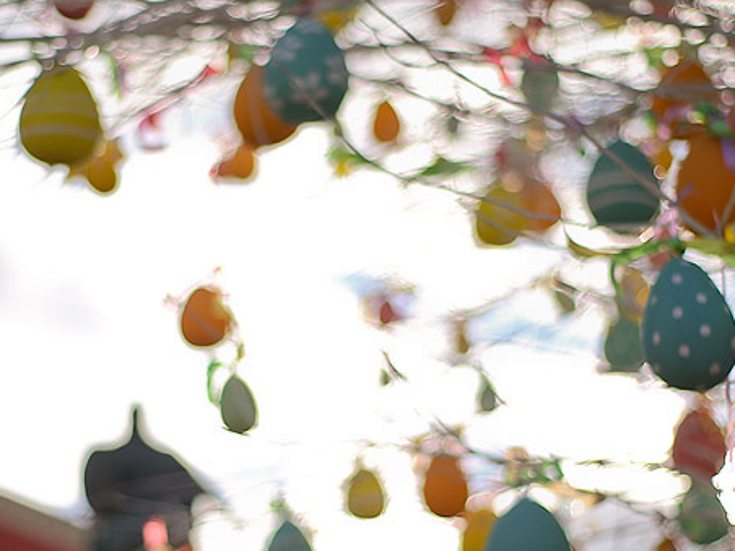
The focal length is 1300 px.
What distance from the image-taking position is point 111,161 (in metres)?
4.06

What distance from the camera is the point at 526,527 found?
297cm

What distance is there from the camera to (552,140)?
14.8 ft

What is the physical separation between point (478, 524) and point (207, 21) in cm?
216

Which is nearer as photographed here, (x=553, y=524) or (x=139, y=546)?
(x=553, y=524)

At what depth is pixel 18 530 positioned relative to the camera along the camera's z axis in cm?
3242

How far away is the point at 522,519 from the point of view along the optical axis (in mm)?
2982

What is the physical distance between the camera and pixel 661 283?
2599 millimetres

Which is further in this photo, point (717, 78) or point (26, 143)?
point (717, 78)

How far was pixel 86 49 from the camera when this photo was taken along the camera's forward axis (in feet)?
9.32

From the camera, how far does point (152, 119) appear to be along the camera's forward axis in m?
4.19

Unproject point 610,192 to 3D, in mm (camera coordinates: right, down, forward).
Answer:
(618, -210, 3346)

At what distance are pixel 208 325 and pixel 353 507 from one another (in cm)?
81

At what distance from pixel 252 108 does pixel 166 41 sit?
42 centimetres

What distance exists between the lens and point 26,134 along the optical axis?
2974 millimetres

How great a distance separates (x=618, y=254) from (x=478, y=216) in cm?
125

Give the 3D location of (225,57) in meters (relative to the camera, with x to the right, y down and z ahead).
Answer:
(-0.43, -0.66, 3.97)

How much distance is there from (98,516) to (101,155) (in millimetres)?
1685

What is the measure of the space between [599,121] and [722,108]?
369 millimetres

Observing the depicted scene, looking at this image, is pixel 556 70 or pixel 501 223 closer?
pixel 556 70

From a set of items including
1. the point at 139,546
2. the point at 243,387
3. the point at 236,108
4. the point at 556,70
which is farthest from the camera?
the point at 139,546

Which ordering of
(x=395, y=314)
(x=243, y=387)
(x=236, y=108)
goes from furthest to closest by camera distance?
(x=395, y=314)
(x=243, y=387)
(x=236, y=108)

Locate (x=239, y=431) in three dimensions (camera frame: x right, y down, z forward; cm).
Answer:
(-40, 49, 404)
